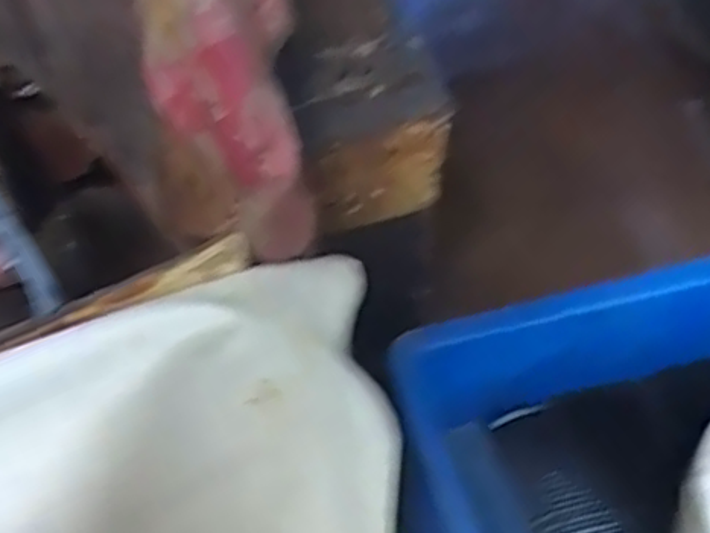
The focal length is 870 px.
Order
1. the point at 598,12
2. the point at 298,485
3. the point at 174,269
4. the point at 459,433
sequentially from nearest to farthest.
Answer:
the point at 298,485, the point at 174,269, the point at 459,433, the point at 598,12

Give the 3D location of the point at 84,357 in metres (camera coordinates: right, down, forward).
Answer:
(-0.151, 0.051, 0.482)

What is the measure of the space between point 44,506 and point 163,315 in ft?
0.403

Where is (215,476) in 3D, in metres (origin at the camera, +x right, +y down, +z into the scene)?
(-0.071, 0.106, 0.440)

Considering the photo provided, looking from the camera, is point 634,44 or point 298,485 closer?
point 298,485

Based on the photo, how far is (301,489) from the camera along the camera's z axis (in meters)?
0.446

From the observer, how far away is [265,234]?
21.19 inches

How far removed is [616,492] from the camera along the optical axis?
0.662 m

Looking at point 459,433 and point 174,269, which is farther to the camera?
point 459,433

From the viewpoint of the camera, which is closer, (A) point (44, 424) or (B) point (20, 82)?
(A) point (44, 424)

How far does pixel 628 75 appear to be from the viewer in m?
2.220

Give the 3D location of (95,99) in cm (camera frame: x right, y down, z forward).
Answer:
(-19.5, -12.5, 63.9)

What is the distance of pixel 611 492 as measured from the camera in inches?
26.08

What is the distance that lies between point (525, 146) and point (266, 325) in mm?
1966

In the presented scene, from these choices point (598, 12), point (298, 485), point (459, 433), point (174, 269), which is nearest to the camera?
point (298, 485)

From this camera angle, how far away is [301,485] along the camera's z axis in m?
0.446

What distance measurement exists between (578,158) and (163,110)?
1.911 m

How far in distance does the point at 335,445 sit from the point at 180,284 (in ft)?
0.432

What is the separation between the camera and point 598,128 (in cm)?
228.6

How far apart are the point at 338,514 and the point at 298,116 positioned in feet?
1.416

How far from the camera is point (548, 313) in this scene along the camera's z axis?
582 mm

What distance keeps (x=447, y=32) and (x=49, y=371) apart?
1617mm

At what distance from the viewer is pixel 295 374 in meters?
0.473
